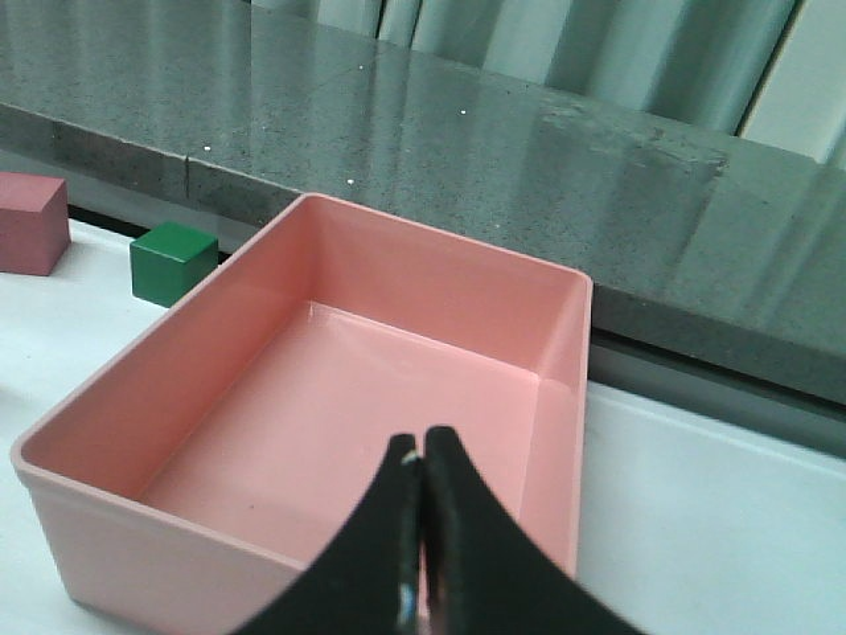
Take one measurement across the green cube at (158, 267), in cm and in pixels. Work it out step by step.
Real span ≈ 7.1 cm
Endpoints: (132, 290), (200, 232)
Span in the image = sqrt((200 - 132)^2 + (290 - 232)^2) = 89 px
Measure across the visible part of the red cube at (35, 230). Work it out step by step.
Real span ≈ 8.1 cm
Endpoints: (35, 175), (35, 274)
Span in the image = 274 - 175 = 99 px
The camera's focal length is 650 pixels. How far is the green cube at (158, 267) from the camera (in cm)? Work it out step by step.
Distance = focal length * real span / span in the image = 650 * 7.1 / 89 = 51.9 cm
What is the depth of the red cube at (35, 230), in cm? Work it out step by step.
Distance = focal length * real span / span in the image = 650 * 8.1 / 99 = 53.2 cm
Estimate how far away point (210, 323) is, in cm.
40.4
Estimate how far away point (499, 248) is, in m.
0.503
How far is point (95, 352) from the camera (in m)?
0.469
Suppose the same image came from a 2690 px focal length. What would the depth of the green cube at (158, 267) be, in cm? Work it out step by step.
Distance = focal length * real span / span in the image = 2690 * 7.1 / 89 = 214.6 cm
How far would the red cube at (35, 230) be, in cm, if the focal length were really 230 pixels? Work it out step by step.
Distance = focal length * real span / span in the image = 230 * 8.1 / 99 = 18.8 cm
